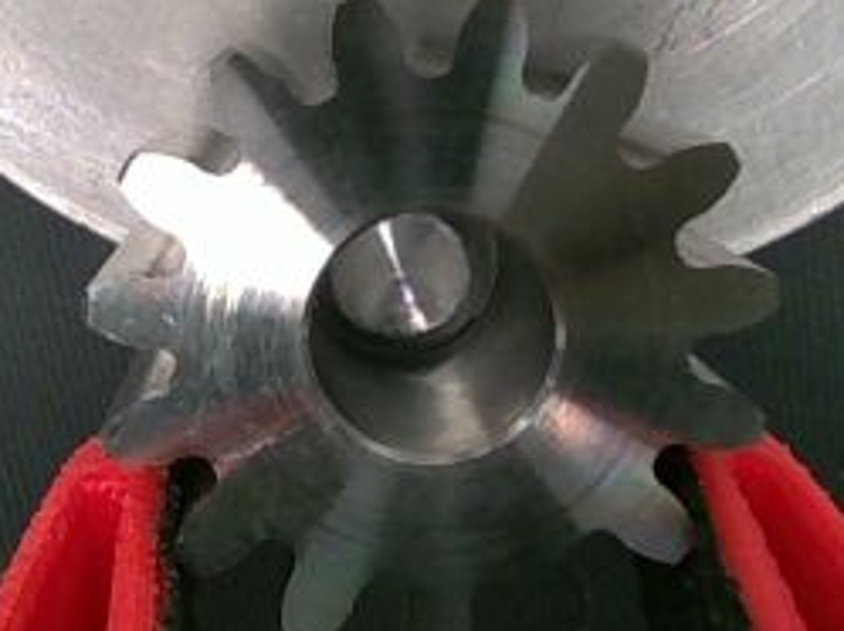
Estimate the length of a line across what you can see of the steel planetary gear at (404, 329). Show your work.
Actual size ≈ 4.2 cm
Opposite edges: (127, 460), (735, 174)
Size in the image = √((735 − 127)² + (460 − 174)²) = 672 px
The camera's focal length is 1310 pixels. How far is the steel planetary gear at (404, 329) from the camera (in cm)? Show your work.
Depth = focal length × actual size ÷ size in the image = 1310 × 4.2 ÷ 672 = 8.2 cm
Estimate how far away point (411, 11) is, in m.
0.120
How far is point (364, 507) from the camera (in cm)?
8.0
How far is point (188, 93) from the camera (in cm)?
12.3
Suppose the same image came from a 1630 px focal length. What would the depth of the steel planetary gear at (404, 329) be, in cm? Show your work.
Depth = focal length × actual size ÷ size in the image = 1630 × 4.2 ÷ 672 = 10.2 cm
